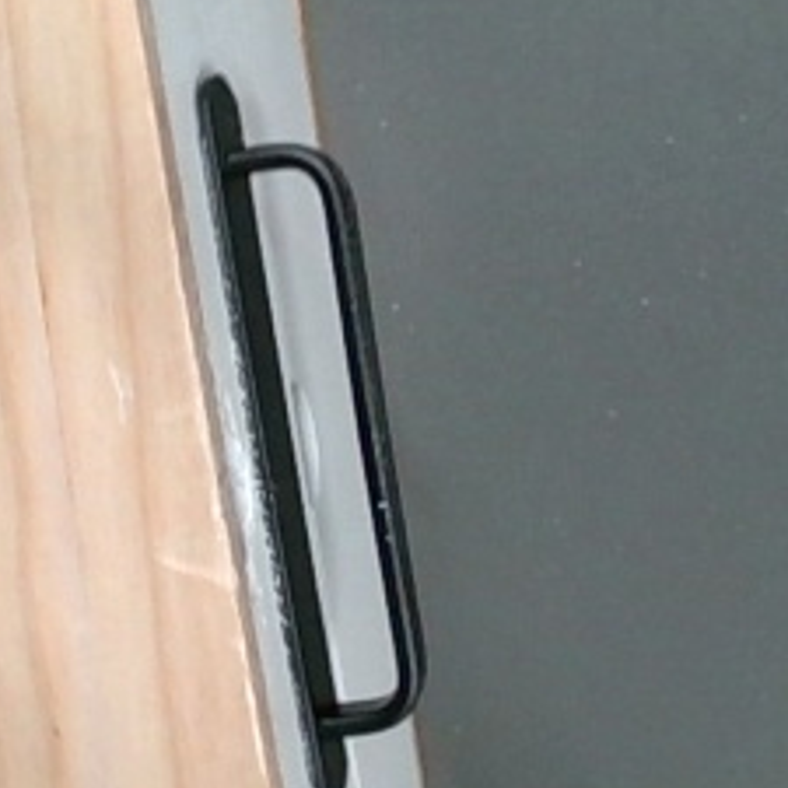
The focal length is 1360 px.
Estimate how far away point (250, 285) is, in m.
0.372
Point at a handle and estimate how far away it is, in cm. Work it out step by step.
Position in the image: (239, 166)
Endpoints: (276, 145), (372, 729)
Size in the image = sqrt((372 - 276)^2 + (729 - 145)^2) = 592 px
Real size: about 16.5 cm
Depth = focal length * real size / size in the image = 1360 * 16.5 / 592 = 37.9 cm
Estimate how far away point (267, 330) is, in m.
0.379
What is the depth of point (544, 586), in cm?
53.6
